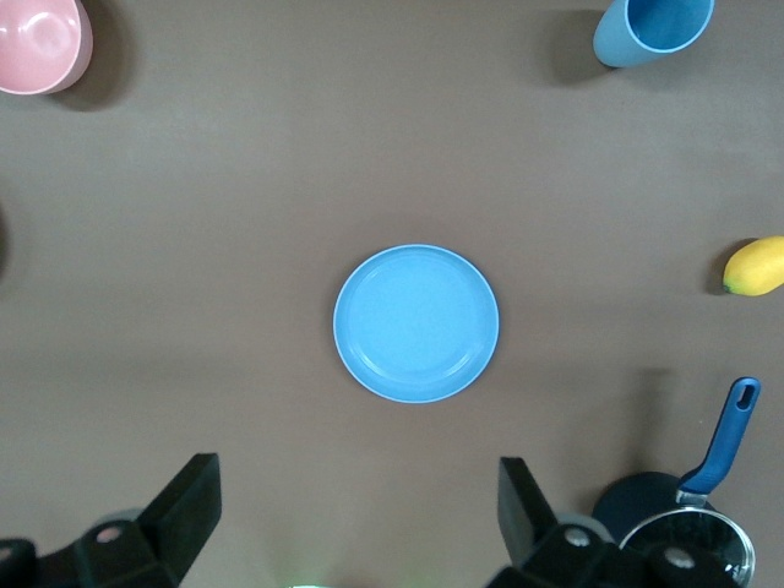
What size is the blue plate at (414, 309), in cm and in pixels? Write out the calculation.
Actual size ≈ 19.9 cm
Edge pixels: (333, 323), (497, 323)
Size in pixels = 497 - 333 = 164 px
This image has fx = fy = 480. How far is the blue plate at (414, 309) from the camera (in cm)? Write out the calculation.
Distance from the camera = focal length × actual size / size in pixels = 480 × 19.9 / 164 = 58.2 cm
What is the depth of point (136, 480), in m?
0.650
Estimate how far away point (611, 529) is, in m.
0.603
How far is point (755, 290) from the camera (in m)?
0.548
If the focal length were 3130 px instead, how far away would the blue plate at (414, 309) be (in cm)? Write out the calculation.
Distance from the camera = focal length × actual size / size in pixels = 3130 × 19.9 / 164 = 379.8 cm
